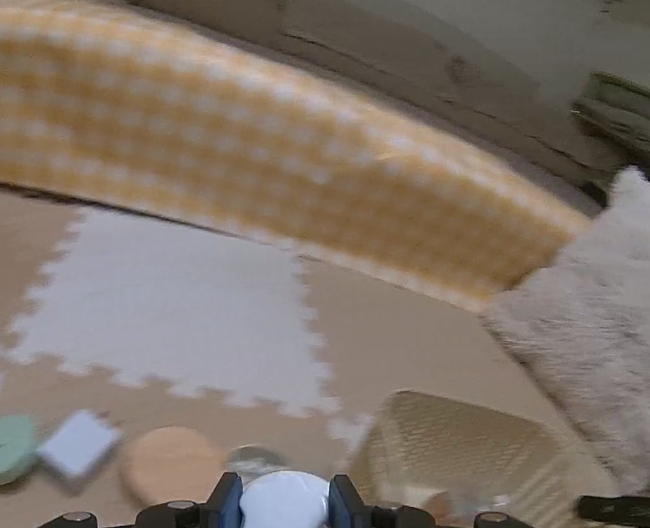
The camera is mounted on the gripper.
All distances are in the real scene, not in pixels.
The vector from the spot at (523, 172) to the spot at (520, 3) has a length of 88 cm.
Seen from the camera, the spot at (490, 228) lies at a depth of 65 cm.
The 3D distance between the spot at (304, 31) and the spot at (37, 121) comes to 122 cm.
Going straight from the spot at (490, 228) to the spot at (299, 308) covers 31 cm.
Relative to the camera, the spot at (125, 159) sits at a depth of 54 cm.
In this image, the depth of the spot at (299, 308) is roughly 54 cm.
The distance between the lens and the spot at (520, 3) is 184 cm.
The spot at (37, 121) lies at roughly 48 cm from the camera.
